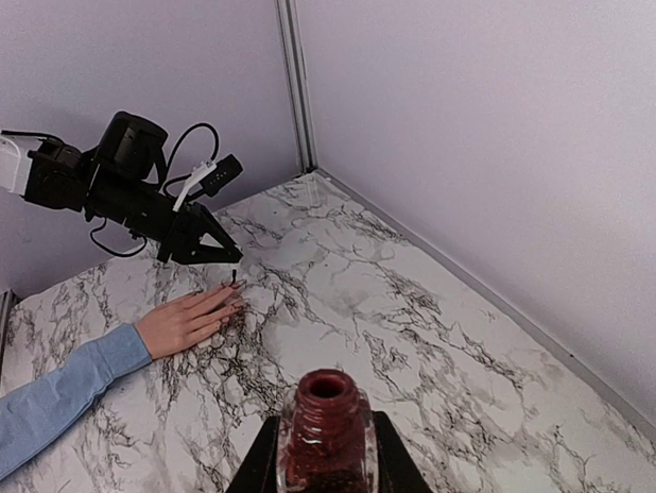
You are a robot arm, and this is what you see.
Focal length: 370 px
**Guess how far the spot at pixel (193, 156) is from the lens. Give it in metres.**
0.683 m

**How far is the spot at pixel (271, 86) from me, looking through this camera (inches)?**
27.3 in

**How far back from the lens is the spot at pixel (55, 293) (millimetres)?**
549 mm

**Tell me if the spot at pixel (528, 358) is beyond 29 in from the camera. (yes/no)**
no

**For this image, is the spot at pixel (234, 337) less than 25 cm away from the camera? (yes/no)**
no

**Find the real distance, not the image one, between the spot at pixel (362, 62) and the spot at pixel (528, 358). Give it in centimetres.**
48.3 cm

